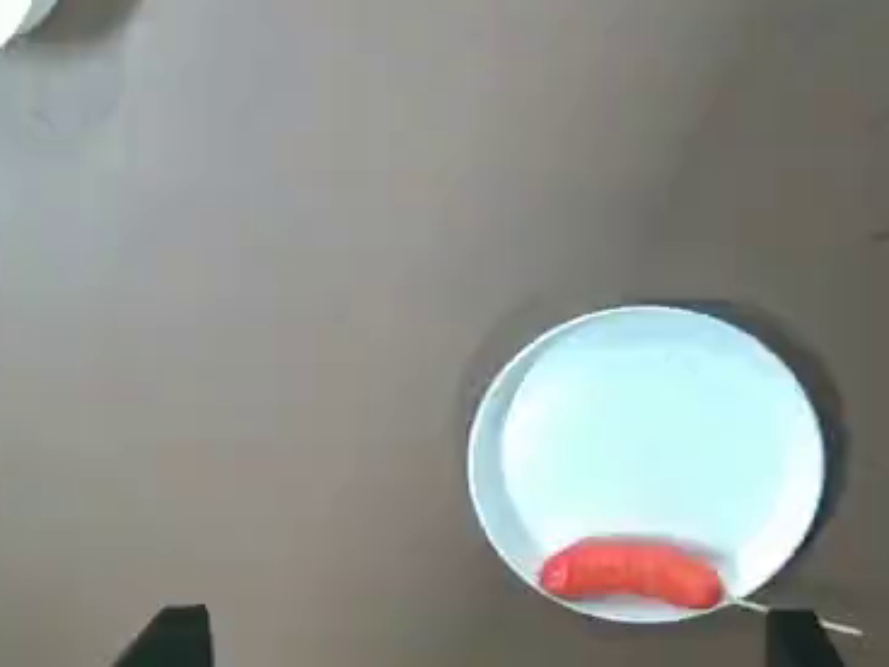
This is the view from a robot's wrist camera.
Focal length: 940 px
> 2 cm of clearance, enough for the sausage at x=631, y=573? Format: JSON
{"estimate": false}
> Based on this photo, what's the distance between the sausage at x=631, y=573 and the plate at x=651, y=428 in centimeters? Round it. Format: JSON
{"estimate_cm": 8}
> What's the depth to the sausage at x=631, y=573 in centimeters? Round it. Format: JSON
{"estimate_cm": 50}
